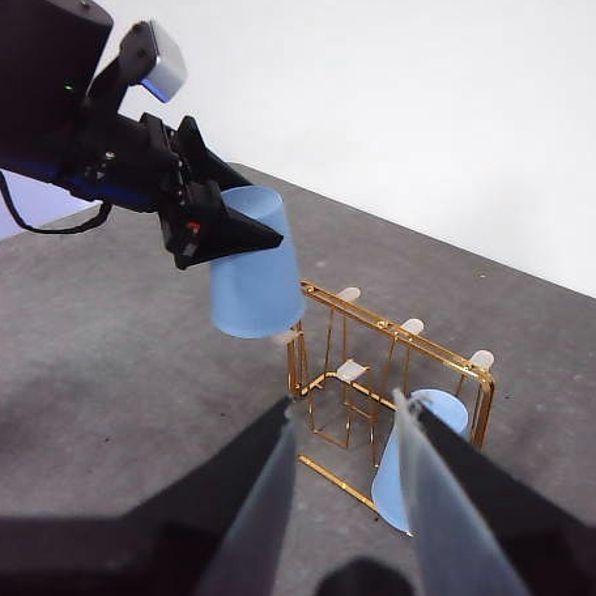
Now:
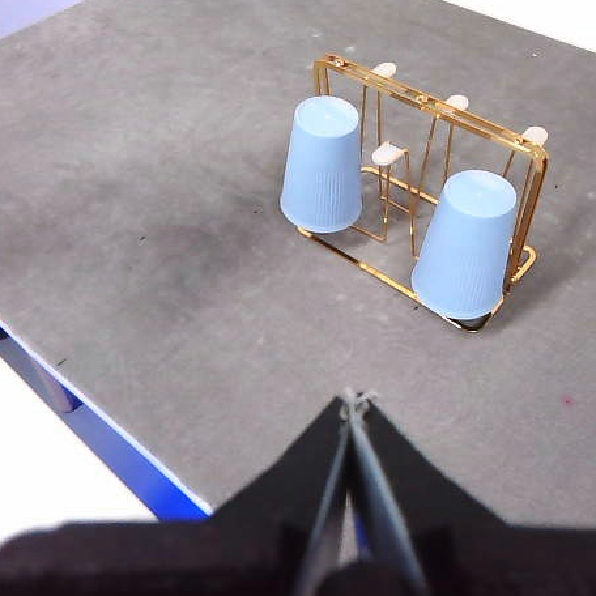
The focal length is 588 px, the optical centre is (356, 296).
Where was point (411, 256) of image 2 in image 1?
[371, 464]
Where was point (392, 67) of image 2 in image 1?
[357, 291]
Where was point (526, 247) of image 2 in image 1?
hidden
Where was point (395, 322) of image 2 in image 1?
[355, 535]
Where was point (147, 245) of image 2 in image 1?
[110, 447]
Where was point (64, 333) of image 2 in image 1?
hidden
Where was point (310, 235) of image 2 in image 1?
hidden
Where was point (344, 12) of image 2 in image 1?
[316, 232]
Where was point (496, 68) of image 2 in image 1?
[449, 286]
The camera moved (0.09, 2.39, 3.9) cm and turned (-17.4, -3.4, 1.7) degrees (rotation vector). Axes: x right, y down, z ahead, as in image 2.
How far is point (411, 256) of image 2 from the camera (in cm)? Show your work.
Match in image 1: (371, 464)
Lens distortion: small
With the camera's turn undone = (371, 464) rotated by (17.4, 3.4, -1.7) degrees = (407, 280)
Shift in y = 280 - 256 = 24 px
Pixels from centre = 280 - 296 = -16 px
Depth = (focal length × move down - pixels from centre × move ahead) / shift = (588 × 2.39 - (-16) × 3.9) / 24 = (1405.32 - (-62.4)) / 24 = 1467.72 / 24 = 61.2 cm
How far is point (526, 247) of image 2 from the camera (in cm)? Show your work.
Match in image 1: hidden, so can't triangulate
Depth ≈ 60.5 cm
